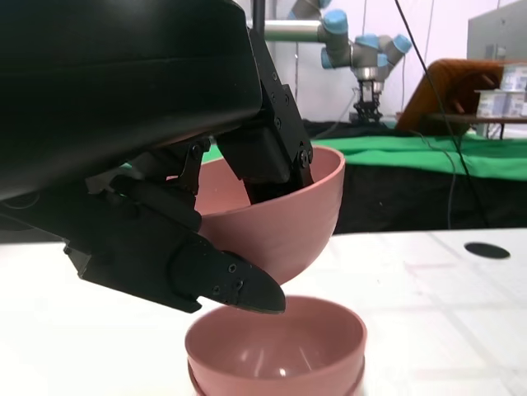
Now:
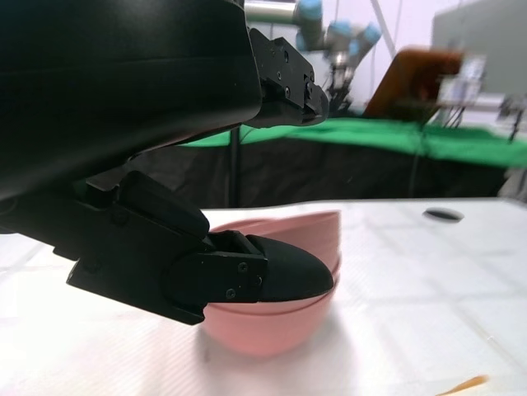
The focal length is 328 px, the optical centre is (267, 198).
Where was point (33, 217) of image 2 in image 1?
on the gripper
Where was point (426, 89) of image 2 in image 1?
[463, 101]
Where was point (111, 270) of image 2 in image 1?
on the gripper
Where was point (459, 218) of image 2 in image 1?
[505, 253]
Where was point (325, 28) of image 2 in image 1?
[351, 43]
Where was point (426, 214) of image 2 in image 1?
[467, 246]
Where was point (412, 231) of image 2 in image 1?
[453, 271]
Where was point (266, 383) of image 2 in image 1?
out of view
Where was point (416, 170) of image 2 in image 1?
[454, 191]
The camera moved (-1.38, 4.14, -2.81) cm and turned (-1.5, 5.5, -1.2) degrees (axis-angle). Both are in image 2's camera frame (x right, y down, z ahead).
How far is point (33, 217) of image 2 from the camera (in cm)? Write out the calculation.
Match in image 1: it moves with the camera, so can't triangulate
Depth by eye ≈ 7.3 cm
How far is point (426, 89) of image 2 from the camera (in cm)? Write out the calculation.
Match in image 1: (463, 101)
Lens distortion: small
Corrected for the turn = (463, 101) rotated by (1.5, -5.5, 1.2) degrees = (426, 100)
Disparity in y = 100 - 89 = 11 px
Pixels from centre = 100 - 198 = -98 px
Depth = (focal length · move down - pixels from centre · move ahead) / disparity = (328 · 4.14 - (-98) · (-2.81)) / 11 = (1357.92 - 275.38) / 11 = 1082.54 / 11 = 98.4 cm
